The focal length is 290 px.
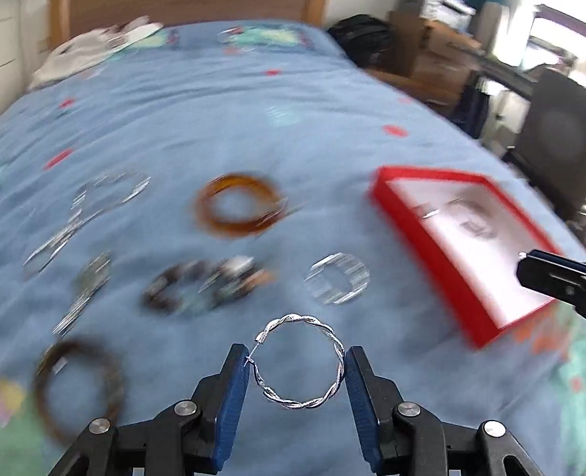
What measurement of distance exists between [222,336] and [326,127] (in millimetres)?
368

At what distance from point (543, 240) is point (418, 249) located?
209 mm

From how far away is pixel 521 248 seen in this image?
12.01 inches

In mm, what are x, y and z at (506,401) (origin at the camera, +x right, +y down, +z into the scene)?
(171, 123, 160)

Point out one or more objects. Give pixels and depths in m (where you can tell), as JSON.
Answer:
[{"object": "beaded bracelet", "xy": [202, 287]}, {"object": "blue bed", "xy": [339, 109], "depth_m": 0.524}, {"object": "dark brown bangle", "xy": [77, 388]}, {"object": "silver chain necklace", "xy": [100, 204]}, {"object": "amber bangle", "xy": [237, 204]}, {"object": "wristwatch", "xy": [83, 291], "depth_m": 0.186}]

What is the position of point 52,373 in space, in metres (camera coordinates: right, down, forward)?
(-0.171, 0.087, 0.138)

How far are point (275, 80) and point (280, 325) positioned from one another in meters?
0.610

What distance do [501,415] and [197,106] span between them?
572mm

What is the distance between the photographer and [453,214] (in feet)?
1.063

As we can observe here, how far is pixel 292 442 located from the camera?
0.140 meters

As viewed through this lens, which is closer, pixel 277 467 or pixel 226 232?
pixel 277 467

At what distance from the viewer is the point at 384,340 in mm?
189

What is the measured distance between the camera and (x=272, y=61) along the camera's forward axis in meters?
0.807

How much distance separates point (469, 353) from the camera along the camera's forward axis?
0.608ft

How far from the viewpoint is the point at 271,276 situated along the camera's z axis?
21.7 cm

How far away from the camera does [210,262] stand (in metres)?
0.220

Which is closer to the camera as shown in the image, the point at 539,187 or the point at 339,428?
the point at 339,428

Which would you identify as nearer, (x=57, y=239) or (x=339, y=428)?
(x=339, y=428)
